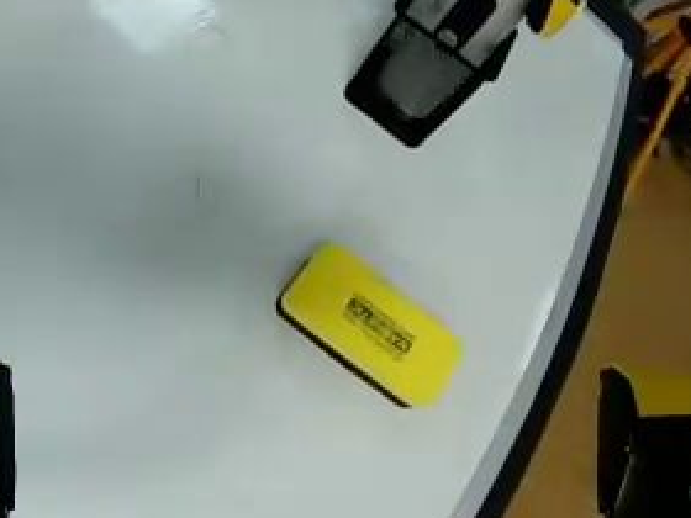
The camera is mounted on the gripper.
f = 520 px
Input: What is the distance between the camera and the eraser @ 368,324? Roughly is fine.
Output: Close to 30 cm.
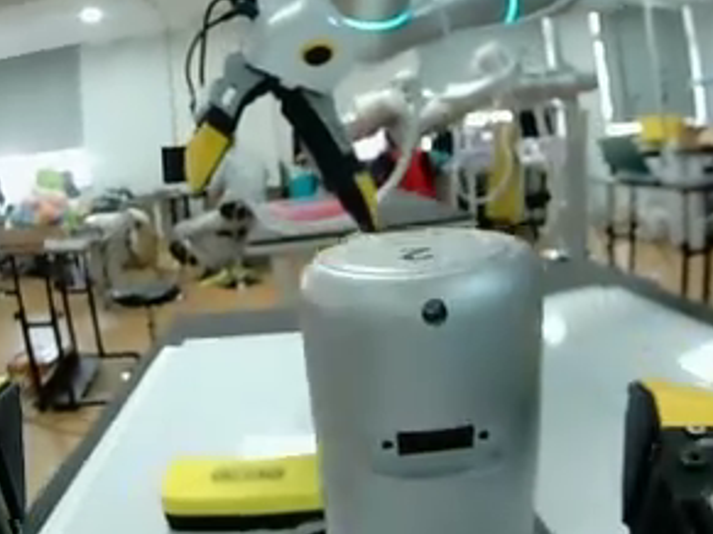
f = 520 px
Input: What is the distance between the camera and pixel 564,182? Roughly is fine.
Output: Close to 224 cm.
